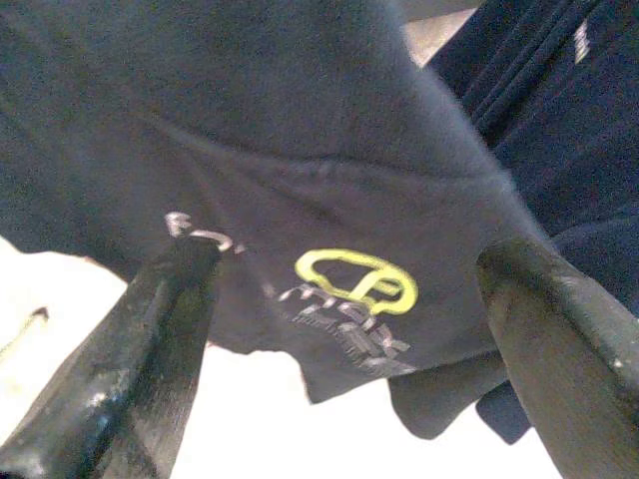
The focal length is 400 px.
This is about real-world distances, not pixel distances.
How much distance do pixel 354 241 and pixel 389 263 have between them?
21 millimetres

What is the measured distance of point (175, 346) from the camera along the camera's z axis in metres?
0.069

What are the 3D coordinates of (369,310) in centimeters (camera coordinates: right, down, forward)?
(2.8, 3.9, 22.9)

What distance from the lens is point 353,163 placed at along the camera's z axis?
4.61 inches

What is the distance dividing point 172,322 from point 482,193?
9.2cm

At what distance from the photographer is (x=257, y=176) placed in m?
0.131

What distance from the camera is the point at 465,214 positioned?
0.409 ft

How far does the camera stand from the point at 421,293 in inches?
7.60

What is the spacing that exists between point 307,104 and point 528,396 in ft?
0.277

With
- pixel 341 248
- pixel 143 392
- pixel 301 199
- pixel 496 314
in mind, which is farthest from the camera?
pixel 341 248

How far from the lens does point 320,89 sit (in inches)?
3.99

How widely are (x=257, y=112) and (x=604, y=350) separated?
0.308 ft

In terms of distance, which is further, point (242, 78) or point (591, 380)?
point (242, 78)

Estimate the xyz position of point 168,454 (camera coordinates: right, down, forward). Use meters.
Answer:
(-0.026, 0.037, 0.070)

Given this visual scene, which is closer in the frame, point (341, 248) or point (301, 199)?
point (301, 199)

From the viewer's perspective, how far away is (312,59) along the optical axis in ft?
0.316

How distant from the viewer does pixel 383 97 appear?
3.92 inches

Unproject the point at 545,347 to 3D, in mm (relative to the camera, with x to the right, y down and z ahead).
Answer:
(42, 19, 74)

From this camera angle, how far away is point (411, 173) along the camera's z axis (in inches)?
4.53

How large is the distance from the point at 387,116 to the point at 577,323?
64mm

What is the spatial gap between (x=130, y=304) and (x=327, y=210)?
87 mm

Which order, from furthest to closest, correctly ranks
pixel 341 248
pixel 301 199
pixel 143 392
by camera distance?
pixel 341 248
pixel 301 199
pixel 143 392

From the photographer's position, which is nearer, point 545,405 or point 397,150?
point 545,405
